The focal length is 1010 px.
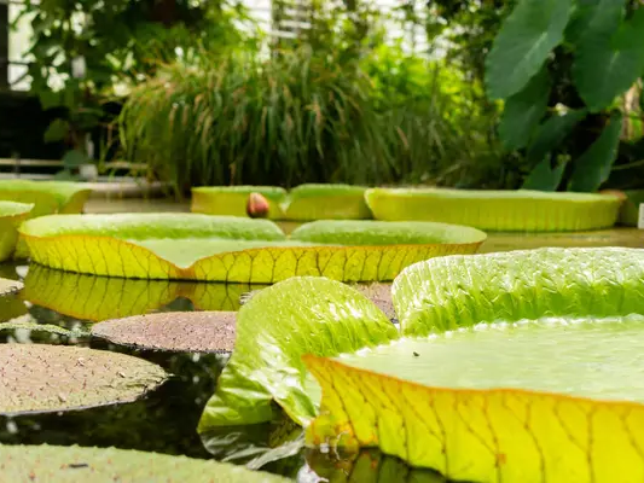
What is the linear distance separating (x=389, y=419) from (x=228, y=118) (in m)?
4.42

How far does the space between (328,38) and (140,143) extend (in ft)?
11.4

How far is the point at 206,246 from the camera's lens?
8.47ft

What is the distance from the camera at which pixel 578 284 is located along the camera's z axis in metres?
1.46

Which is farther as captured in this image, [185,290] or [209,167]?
[209,167]

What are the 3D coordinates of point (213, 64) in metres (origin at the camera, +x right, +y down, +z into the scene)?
(-0.62, -1.02, 5.79)

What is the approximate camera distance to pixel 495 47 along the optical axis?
17.5 ft

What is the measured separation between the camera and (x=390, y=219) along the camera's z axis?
442cm

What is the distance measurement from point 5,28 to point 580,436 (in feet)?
36.1

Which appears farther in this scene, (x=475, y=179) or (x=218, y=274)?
(x=475, y=179)

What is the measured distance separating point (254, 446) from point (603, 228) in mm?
4137

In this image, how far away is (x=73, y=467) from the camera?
2.46 ft

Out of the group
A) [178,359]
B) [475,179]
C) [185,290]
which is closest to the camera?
[178,359]

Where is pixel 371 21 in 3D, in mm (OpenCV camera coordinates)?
(506, -2251, 10295)

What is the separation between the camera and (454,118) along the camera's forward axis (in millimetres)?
7243

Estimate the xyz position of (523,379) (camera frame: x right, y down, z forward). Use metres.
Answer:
(0.20, 0.14, 0.99)

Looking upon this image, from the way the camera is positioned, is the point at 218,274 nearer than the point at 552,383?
No

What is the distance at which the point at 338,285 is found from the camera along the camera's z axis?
1.14m

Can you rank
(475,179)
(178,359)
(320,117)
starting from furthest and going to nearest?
(475,179)
(320,117)
(178,359)

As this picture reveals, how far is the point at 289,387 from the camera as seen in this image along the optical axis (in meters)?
1.03

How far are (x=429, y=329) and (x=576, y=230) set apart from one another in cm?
349

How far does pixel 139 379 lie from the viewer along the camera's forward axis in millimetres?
1188

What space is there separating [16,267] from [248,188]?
198 centimetres
